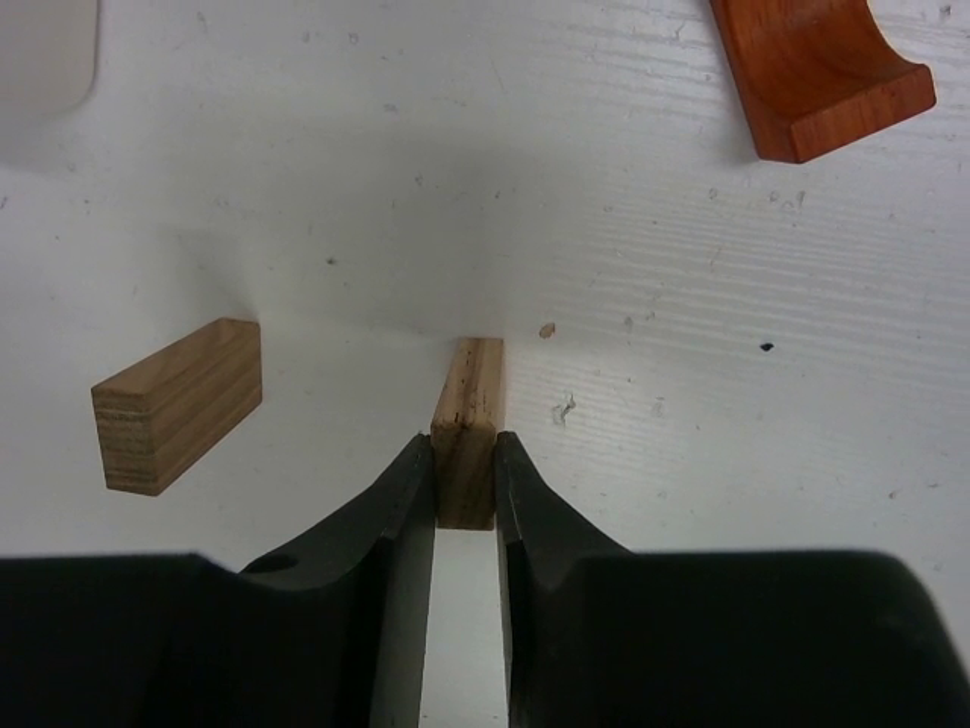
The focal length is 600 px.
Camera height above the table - 178 mm
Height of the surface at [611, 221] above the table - 0 mm
